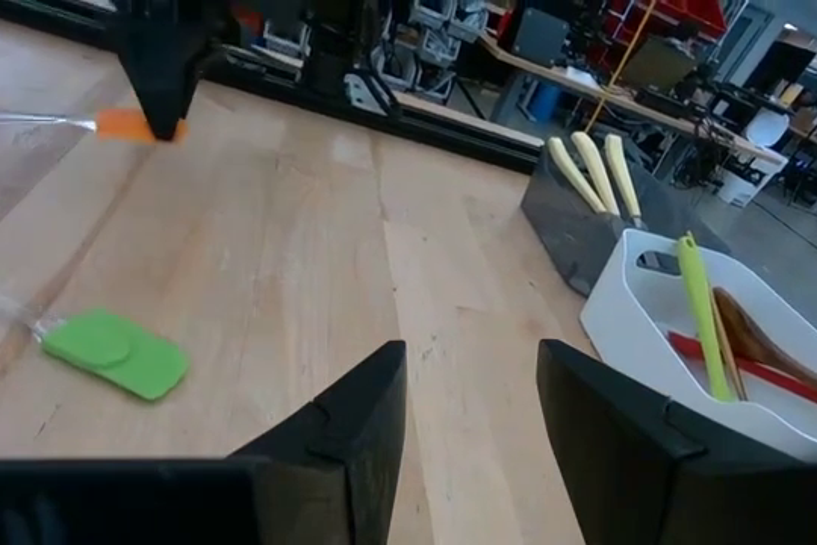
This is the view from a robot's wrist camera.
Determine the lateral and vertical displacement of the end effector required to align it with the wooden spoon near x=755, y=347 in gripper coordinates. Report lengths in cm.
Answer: The sideways and vertical offset from the gripper's axis to the wooden spoon near x=755, y=347 is 22.8 cm to the right and 11.5 cm down.
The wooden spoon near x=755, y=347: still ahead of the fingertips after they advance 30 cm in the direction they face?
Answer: no
